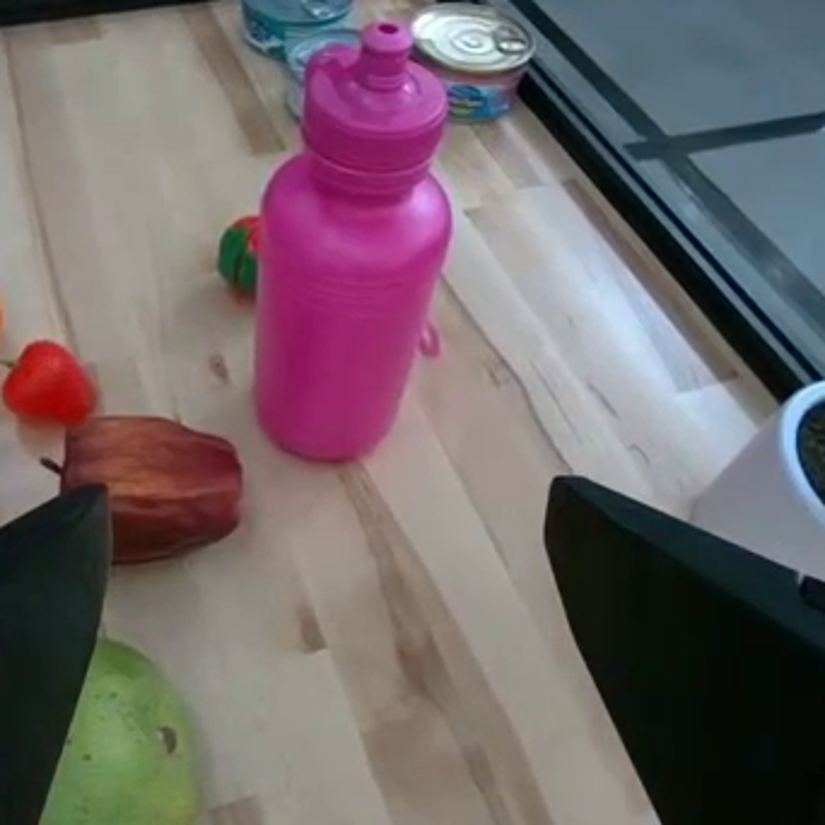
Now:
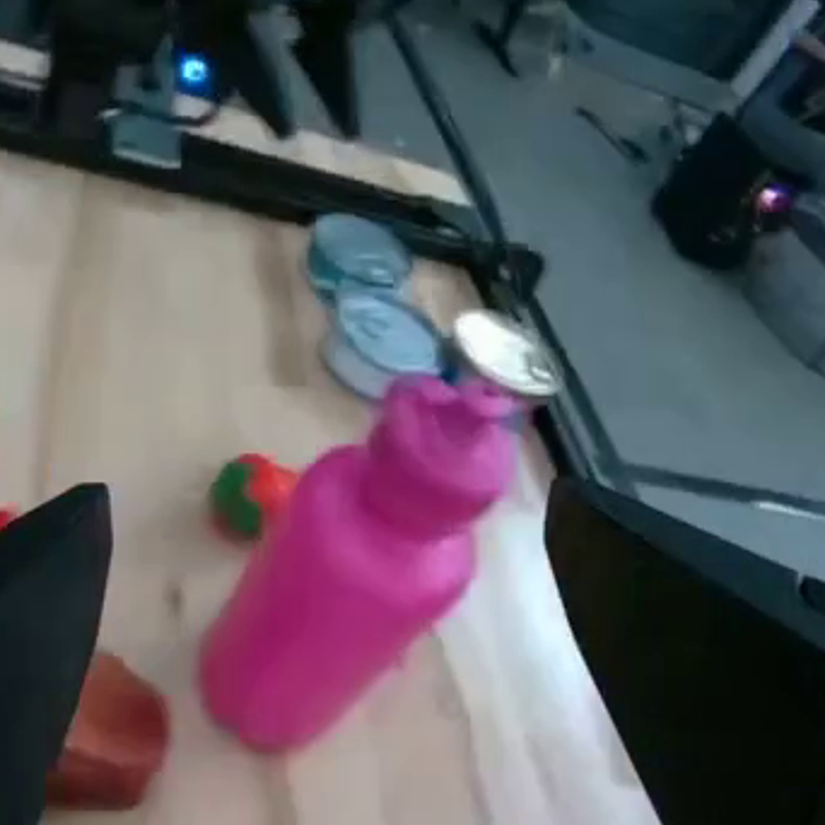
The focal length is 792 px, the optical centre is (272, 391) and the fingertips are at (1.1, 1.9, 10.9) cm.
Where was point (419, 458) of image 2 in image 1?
[350, 122]
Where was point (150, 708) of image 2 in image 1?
[220, 453]
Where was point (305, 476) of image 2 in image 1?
[268, 197]
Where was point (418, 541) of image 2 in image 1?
[388, 205]
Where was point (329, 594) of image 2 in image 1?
[331, 292]
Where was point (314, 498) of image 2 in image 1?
[284, 213]
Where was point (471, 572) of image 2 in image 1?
[454, 221]
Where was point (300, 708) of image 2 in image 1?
[352, 413]
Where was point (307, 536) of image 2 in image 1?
[293, 250]
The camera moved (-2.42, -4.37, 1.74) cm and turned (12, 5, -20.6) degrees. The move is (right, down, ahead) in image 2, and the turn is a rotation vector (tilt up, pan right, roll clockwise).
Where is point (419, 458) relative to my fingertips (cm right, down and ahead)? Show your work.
Same point in image 1: (350, 122)
Lens distortion: small
Without the rotation = (350, 122) rotated by (-12, -5, 20.6) degrees = (336, 325)
Disparity in y = 325 - 458 = -133 px
Pixels from centre = 325 - 391 = -66 px
Depth = (focal length * move down - pixels from centre * move ahead) / disparity = (792 * (-4.37) - (-66) * 1.74) / (-133) = (-3461.04 - (-114.84)) / (-133) = -3346.2 / (-133) = 25.2 cm
Right of the camera = (x - centre x) * depth / focal length = (419 - 272) * 25.2 / 792 = 4.7 cm
Down from the camera = (y - centre y) * depth / focal length = (458 - 391) * 25.2 / 792 = 2.1 cm
Offset = (right, down, depth) - fingertips = (4.7, 2.1, 25.2) - (1.1, 1.9, 10.9) = (3.6, 0.2, 14.3) cm
If I closed now, would that point be between the fingertips? no
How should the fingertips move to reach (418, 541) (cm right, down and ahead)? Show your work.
Same point in image 1: (388, 205)
Lens distortion: small
Without the rotation = (388, 205) rotated by (-12, -5, 20.6) degrees = (345, 410)
Disparity in y = 410 - 541 = -131 px
Pixels from centre = 410 - 391 = 19 px
Depth = (focal length * move down - pixels from centre * move ahead) / disparity = (792 * (-4.37) - 19 * 1.74) / (-131) = (-3461.04 - 33.06) / (-131) = -3494.1 / (-131) = 26.7 cm
Right of the camera = (x - centre x) * depth / focal length = (418 - 272) * 26.7 / 792 = 4.9 cm
Down from the camera = (y - centre y) * depth / focal length = (541 - 391) * 26.7 / 792 = 5.1 cm
Offset = (right, down, depth) - fingertips = (4.9, 5.1, 26.7) - (1.1, 1.9, 10.9) = (3.8, 3.2, 15.8) cm
If I closed now, would that point be between the fingertips? no
